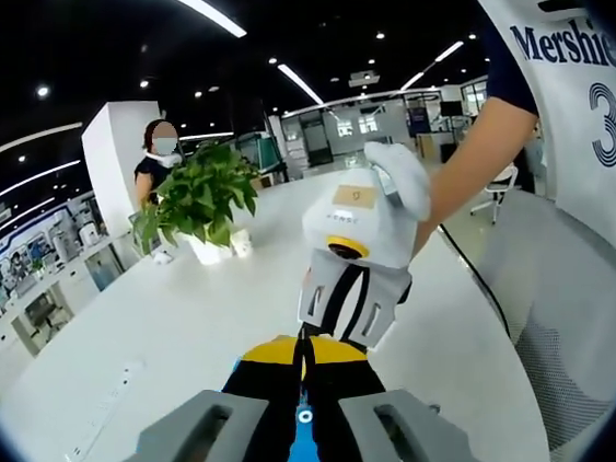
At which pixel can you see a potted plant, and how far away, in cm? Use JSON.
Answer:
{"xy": [205, 194], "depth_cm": 51.1}

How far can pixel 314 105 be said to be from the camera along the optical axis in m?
5.054

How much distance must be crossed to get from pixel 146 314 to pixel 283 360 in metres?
0.562

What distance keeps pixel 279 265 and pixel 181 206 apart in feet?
0.975

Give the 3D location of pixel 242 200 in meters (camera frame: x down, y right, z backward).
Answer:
(-0.081, -0.175, -0.597)

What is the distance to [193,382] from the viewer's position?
0.256 m

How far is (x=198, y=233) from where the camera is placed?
538mm

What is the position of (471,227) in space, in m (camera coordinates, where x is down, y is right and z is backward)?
(-0.045, 1.676, -1.947)

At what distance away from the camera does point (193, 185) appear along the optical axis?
53.2 centimetres

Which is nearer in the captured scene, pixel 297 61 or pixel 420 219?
pixel 420 219

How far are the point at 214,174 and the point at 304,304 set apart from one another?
0.487 meters

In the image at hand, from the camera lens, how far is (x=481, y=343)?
207mm

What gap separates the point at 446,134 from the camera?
4215mm

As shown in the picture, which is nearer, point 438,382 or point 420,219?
point 420,219

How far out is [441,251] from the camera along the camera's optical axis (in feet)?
1.402

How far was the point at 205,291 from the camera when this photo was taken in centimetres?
50.9

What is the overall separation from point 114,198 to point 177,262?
281.3 centimetres

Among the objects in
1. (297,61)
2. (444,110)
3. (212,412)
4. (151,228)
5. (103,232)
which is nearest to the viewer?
(212,412)
